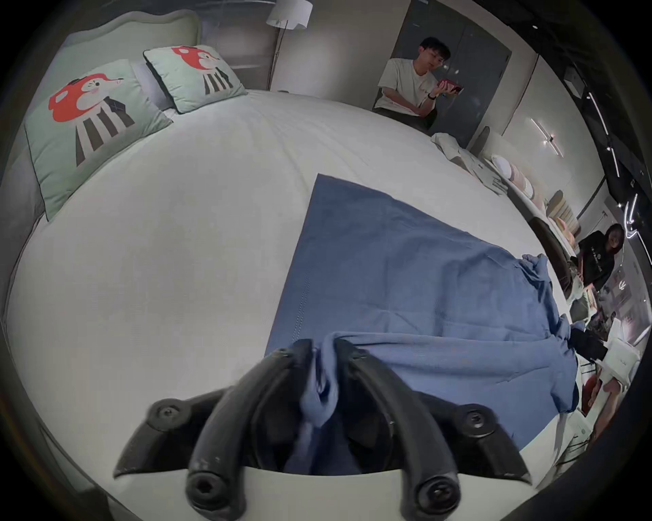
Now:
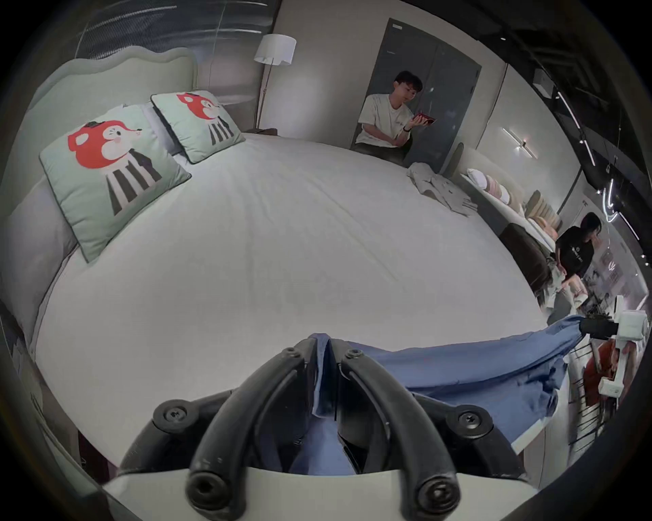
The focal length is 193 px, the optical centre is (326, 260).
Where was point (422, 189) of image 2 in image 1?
[450, 156]
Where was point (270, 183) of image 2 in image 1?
[259, 123]
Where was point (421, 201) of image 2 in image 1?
[449, 168]
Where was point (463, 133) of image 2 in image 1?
[489, 117]
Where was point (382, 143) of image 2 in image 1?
[404, 110]
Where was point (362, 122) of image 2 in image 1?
[382, 87]
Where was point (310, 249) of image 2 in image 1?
[291, 190]
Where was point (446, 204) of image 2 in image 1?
[476, 176]
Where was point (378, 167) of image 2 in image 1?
[398, 127]
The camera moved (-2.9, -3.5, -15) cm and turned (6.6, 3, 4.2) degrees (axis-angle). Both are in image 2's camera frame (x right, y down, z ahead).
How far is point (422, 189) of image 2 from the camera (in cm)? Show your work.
Match in image 1: (450, 156)
Lens distortion: too large to triangulate
Depth ≈ 79.9 cm
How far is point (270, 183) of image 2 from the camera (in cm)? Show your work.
Match in image 1: (259, 123)
Lens distortion: too large to triangulate
Depth ≈ 54.1 cm
